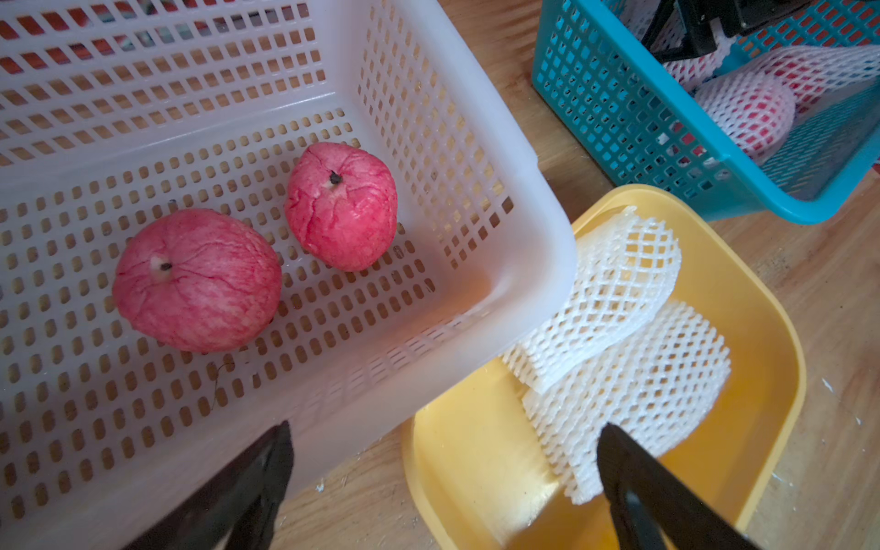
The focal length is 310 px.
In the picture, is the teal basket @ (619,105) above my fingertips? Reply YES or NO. YES
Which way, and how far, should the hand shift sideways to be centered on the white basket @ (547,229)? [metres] Right 0.05 metres
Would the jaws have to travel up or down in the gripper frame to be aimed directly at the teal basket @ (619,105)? Up
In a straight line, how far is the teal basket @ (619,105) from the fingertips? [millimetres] 255 millimetres
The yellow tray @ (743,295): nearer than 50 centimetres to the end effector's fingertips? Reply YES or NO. YES
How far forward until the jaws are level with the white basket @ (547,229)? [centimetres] 7 centimetres
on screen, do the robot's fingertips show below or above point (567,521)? Above
